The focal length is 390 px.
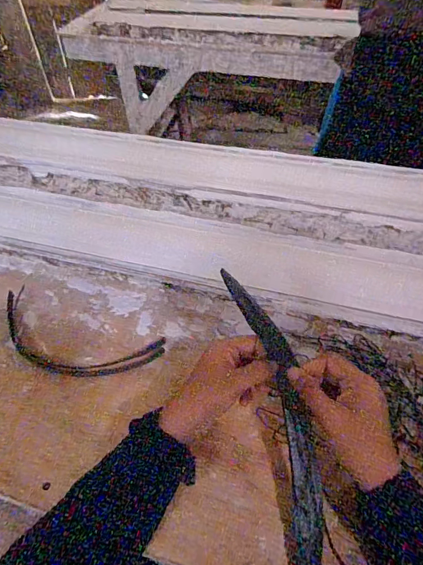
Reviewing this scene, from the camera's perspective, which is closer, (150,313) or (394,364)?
(394,364)

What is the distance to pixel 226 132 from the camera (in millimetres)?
1550

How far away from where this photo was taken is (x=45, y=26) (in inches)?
90.76

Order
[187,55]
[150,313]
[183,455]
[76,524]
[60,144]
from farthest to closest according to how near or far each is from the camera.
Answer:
[187,55] → [60,144] → [150,313] → [183,455] → [76,524]

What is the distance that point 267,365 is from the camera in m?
0.387

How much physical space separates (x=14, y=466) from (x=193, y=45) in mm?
1389

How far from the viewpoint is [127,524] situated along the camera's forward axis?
0.371m

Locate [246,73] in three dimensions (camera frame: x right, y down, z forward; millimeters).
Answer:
(122, -735, 1344)

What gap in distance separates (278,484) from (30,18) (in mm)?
2844

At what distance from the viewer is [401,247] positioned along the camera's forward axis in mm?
602

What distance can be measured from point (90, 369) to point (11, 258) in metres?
0.243

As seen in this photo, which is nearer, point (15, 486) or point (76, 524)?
point (76, 524)

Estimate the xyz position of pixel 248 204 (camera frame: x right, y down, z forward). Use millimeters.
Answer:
(59, -128, 631)

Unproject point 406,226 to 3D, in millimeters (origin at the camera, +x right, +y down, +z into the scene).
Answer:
(288, -84, 582)

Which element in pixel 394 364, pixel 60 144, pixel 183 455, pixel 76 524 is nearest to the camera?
pixel 76 524

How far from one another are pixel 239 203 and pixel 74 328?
12.52 inches

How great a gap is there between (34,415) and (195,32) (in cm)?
133.6

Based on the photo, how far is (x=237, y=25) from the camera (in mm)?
1260

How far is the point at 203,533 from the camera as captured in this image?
0.378 meters

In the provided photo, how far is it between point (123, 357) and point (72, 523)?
0.603 feet

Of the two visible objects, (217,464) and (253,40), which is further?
(253,40)

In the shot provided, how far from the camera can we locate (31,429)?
1.467 feet

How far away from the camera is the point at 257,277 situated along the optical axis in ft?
1.919
